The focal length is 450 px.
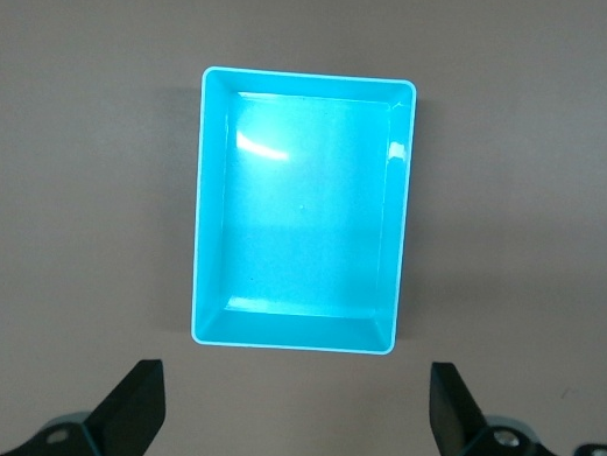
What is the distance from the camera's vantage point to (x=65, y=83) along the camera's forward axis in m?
0.607

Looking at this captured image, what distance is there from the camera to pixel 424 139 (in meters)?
0.606

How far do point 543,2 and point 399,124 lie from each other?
26.6 cm

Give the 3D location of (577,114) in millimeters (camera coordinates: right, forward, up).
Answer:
(378, 597, 156)

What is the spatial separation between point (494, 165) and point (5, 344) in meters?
0.728

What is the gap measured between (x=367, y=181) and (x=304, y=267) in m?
0.148

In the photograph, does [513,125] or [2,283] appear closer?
[513,125]

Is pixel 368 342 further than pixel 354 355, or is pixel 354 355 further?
pixel 354 355

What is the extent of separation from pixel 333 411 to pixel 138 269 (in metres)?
0.343

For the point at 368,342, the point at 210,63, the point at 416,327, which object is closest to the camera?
the point at 368,342

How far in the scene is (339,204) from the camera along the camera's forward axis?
0.620 metres

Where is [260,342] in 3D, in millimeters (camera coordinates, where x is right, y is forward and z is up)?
(-51, 552, -138)

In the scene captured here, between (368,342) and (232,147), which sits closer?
(368,342)

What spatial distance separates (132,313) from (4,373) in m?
0.203

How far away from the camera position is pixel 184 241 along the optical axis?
0.631 meters

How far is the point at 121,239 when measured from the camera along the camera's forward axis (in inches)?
24.88

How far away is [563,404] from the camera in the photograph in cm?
64.9

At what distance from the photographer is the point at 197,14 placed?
593 millimetres

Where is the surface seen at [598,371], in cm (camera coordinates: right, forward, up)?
(43.3, 64.2, -21.1)

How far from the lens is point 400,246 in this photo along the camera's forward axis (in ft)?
1.733

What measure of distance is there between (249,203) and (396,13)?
32.1 cm

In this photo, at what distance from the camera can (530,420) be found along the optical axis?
65.3cm

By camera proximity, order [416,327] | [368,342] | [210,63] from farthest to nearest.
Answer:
[416,327] > [210,63] > [368,342]
